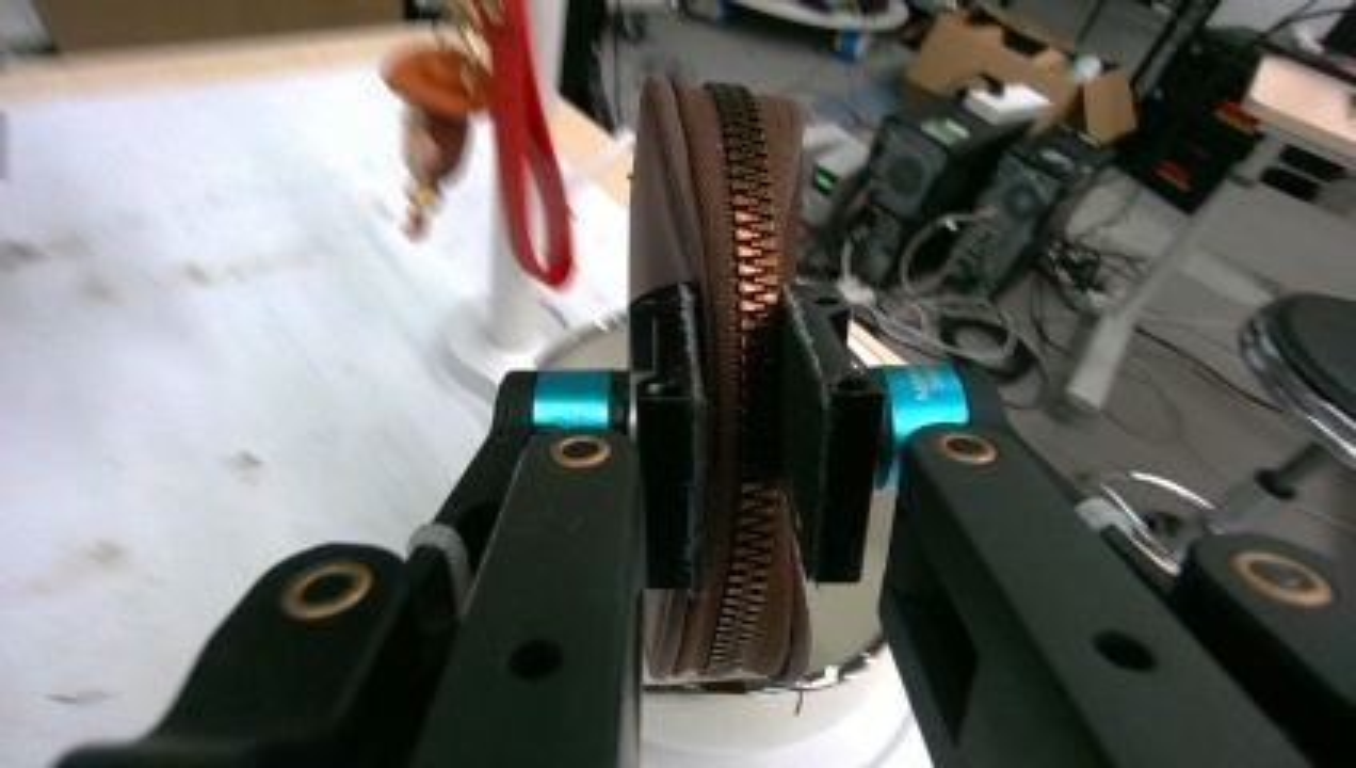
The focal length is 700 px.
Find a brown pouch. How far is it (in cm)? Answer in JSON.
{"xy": [717, 136], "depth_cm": 11.0}
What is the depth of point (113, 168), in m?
0.365
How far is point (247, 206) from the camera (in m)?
0.366
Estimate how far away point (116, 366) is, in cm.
28.2
